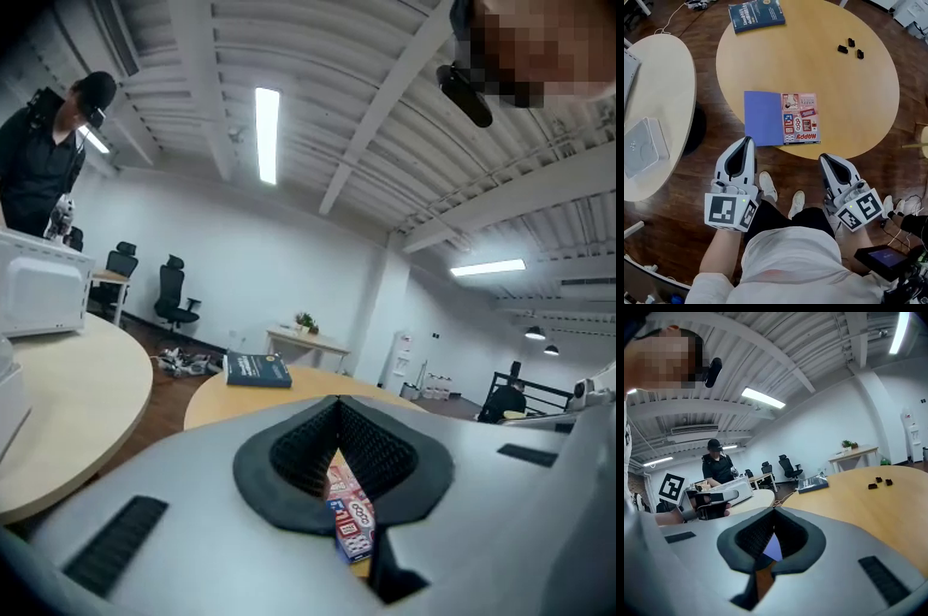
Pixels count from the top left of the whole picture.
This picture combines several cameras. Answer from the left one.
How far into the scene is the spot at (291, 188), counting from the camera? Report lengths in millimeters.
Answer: approx. 2832 millimeters
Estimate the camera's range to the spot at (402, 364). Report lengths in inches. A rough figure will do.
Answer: approx. 119 inches
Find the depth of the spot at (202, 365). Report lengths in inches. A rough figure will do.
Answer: approx. 77 inches
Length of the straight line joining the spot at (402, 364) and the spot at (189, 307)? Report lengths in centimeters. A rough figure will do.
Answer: approx. 377 centimeters
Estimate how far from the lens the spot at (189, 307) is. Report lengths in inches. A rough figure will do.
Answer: approx. 106 inches
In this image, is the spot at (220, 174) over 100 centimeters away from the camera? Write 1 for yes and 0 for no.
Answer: 1
